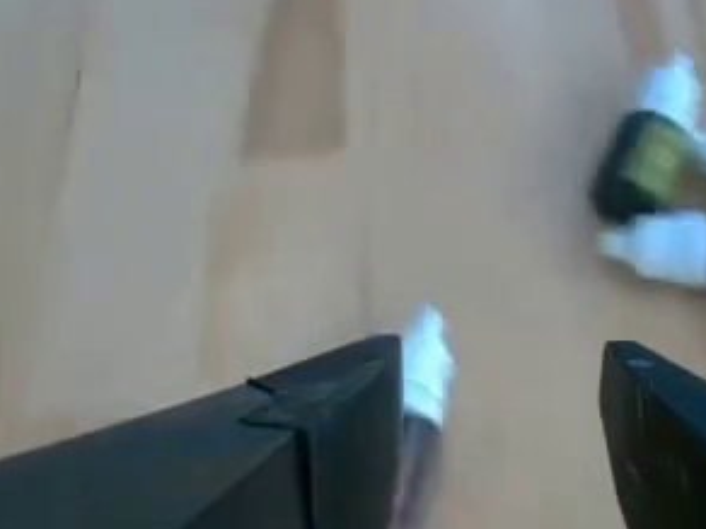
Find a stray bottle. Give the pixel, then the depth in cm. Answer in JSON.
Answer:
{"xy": [421, 380], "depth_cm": 17.2}

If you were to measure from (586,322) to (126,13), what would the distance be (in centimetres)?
17.2

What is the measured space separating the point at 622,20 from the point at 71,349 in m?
0.175

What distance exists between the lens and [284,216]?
212mm

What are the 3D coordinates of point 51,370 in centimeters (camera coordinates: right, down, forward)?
(-7.4, 2.6, 20.5)

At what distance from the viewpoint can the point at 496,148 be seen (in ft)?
0.684

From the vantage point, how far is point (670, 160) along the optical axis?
0.181 meters

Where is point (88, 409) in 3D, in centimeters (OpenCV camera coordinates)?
(-6.3, 3.5, 19.8)

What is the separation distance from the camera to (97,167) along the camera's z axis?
0.229 metres

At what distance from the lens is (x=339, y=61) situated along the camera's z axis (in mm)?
231

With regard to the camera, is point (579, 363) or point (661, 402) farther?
point (579, 363)

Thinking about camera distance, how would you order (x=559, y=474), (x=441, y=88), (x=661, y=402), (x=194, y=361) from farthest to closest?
(x=441, y=88)
(x=194, y=361)
(x=559, y=474)
(x=661, y=402)

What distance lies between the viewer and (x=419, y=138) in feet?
0.703

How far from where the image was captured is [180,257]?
21.2cm

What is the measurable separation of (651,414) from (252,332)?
0.129 meters

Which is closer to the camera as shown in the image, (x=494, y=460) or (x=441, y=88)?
(x=494, y=460)

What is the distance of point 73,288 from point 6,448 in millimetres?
42

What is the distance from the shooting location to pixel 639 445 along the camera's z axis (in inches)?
3.45
